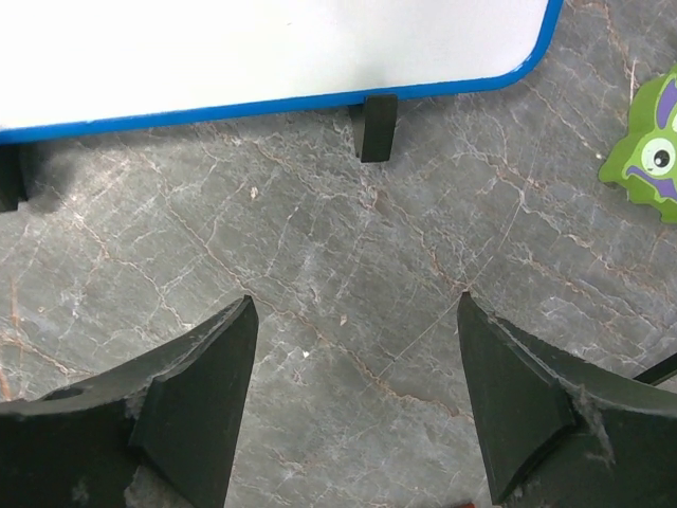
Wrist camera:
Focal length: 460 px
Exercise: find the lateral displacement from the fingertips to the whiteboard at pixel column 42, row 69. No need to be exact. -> 4 inches to the left.
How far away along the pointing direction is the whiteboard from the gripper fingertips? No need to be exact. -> Roughly 3 inches.
